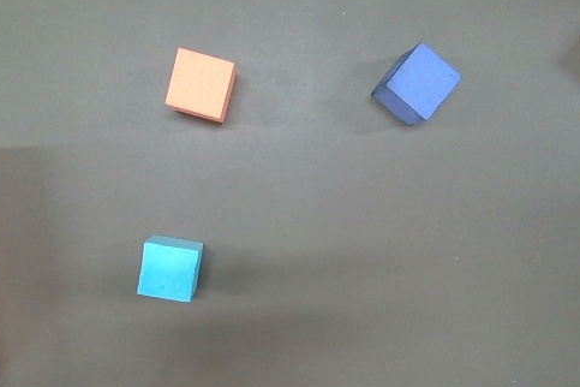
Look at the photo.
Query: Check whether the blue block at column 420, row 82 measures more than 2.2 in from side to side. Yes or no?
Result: yes
